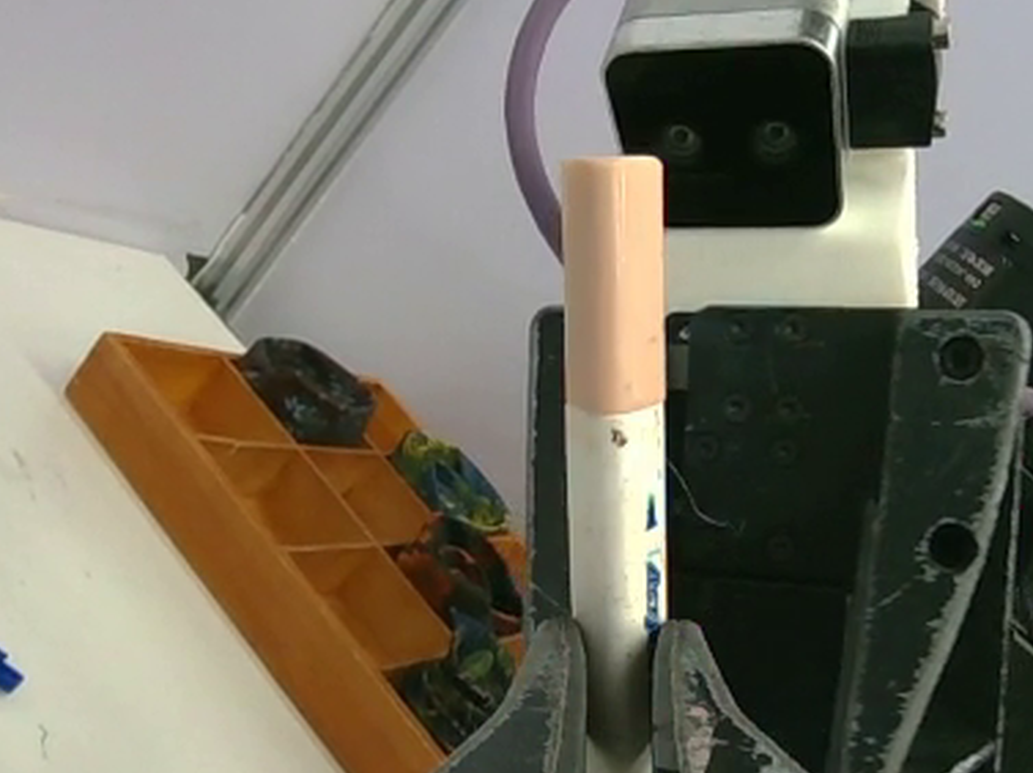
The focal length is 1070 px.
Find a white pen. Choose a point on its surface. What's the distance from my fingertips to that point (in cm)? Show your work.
Where the fingertips would meet: pixel (624, 646), depth ≈ 14.9 cm
White pen: pixel (615, 283), depth ≈ 12.5 cm
Ahead = object depth − fingertip depth = 12.5 − 14.9 = -2.4 cm
Right of the fingertips ≈ -0.1 cm
Down from the fingertips ≈ -4.5 cm
Total distance = √(ahead² + right² + down²) = √((-2.4)² + (-0.1)² + (-4.5)²) = 5.1 cm
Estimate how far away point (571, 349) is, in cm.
13.0
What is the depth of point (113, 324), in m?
0.713
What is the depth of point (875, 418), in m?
0.195
